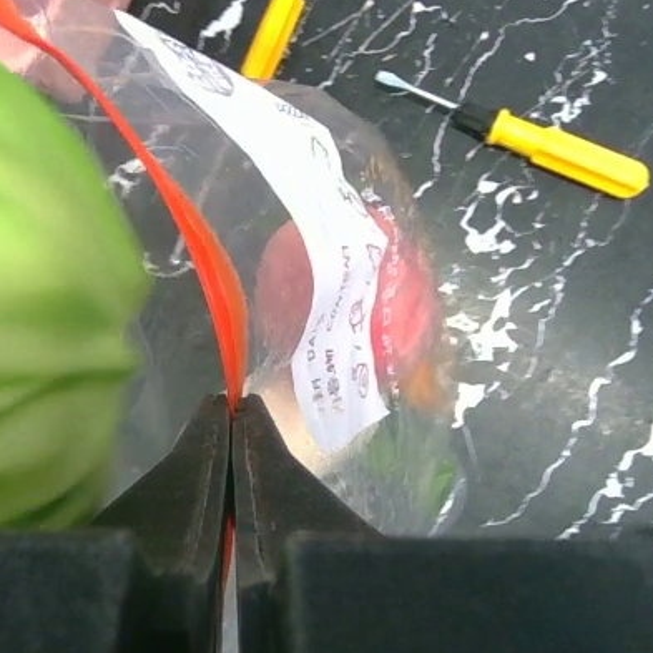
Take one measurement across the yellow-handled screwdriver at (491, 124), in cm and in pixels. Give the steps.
Physical size: about 14.9 cm
Edge pixels: (376, 79), (645, 186)
Apparent size = sqrt((645 - 376)^2 + (186 - 79)^2) = 289 px
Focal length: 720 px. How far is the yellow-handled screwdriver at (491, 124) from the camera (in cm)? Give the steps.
Distance from the camera = focal length * physical size / apparent size = 720 * 14.9 / 289 = 37.1 cm
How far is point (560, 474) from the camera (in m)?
0.376
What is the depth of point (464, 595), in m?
0.033
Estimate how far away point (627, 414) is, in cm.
37.2
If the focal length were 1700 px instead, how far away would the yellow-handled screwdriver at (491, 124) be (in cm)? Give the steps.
Distance from the camera = focal length * physical size / apparent size = 1700 * 14.9 / 289 = 87.6 cm
